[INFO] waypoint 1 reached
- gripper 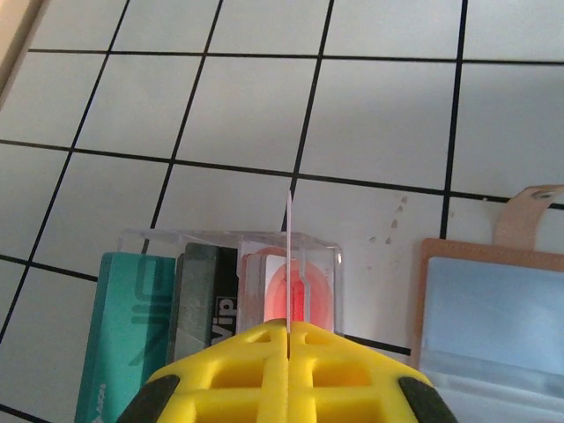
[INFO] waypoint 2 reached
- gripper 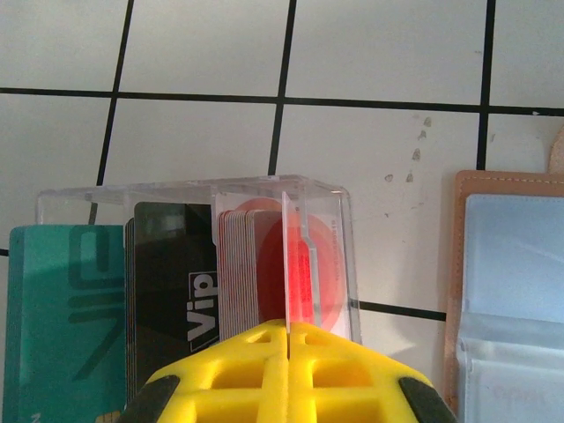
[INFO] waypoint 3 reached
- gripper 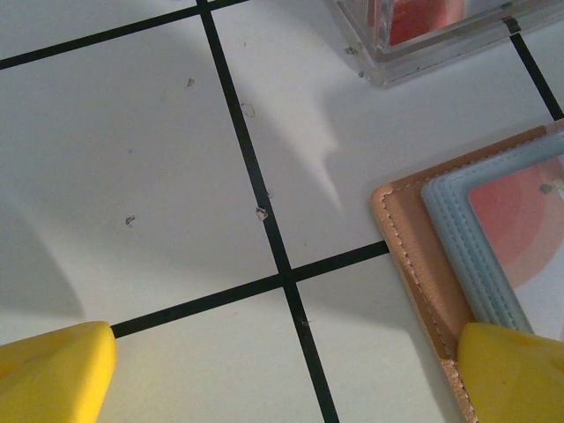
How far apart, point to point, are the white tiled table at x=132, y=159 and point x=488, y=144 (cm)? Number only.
11.5
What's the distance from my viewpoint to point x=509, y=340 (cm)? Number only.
7.9
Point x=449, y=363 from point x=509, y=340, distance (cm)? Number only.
2.2
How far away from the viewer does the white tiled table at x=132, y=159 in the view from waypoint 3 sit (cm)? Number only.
11.3
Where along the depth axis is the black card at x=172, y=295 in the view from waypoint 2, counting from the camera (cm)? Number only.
13.2
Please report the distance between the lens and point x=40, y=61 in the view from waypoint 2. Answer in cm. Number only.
21.6
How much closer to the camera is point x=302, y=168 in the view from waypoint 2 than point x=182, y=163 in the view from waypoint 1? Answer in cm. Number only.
9.2
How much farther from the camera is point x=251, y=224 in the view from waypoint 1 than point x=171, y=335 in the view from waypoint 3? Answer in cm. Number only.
14.3
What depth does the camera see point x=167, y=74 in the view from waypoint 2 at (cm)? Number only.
19.9
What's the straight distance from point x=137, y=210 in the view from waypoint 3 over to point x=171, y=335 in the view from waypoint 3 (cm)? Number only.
4.0
